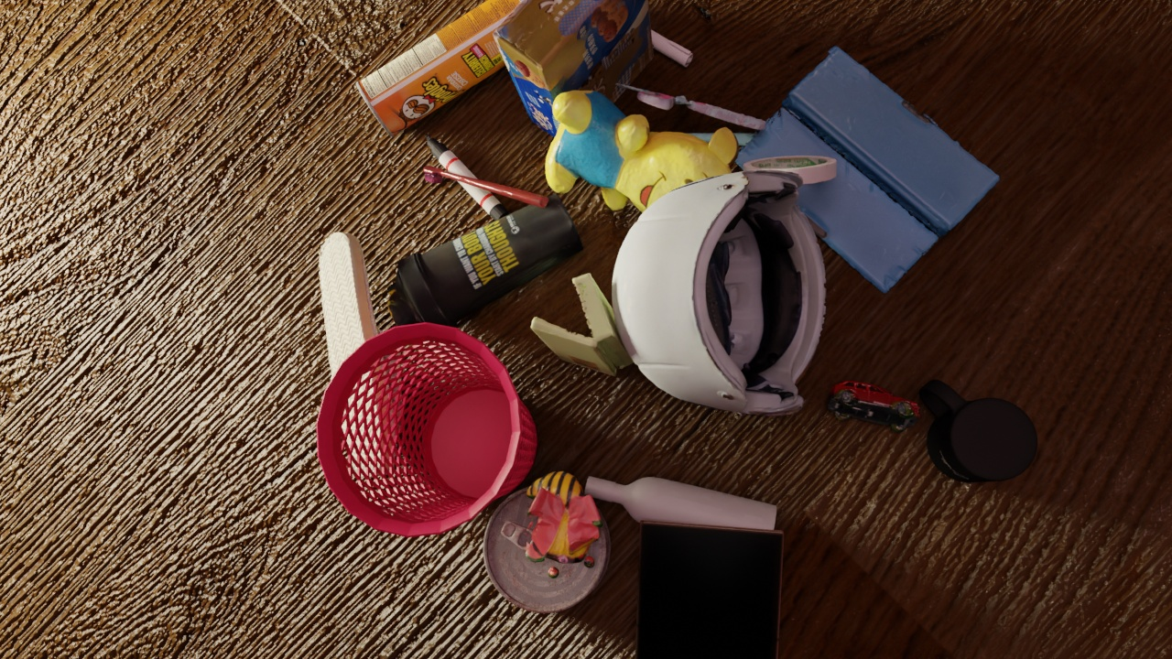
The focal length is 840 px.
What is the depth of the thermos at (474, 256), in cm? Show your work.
Edges: (389, 309), (576, 228)
Actual size parallel to the image plane: about 22.8 cm
Size in the image = sqrt((576 - 389)^2 + (309 - 228)^2) = 204 px
Depth = focal length * actual size / size in the image = 840 * 22.8 / 204 = 93.9 cm
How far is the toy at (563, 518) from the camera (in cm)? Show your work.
Edges: (562, 471), (562, 562)
Actual size parallel to the image plane: about 9.3 cm
Size in the image = 562 - 471 = 91 px
Depth = focal length * actual size / size in the image = 840 * 9.3 / 91 = 85.8 cm
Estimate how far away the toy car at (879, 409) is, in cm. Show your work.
Edges: (830, 394), (918, 417)
Actual size parallel to the image plane: about 9.4 cm
Size in the image = sqrt((918 - 830)^2 + (417 - 394)^2) = 91 px
Depth = focal length * actual size / size in the image = 840 * 9.4 / 91 = 86.8 cm
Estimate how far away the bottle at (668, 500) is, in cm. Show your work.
Edges: (587, 494), (776, 507)
Actual size parallel to the image plane: about 19.7 cm
Size in the image = sqrt((776 - 587)^2 + (507 - 494)^2) = 189 px
Depth = focal length * actual size / size in the image = 840 * 19.7 / 189 = 87.6 cm
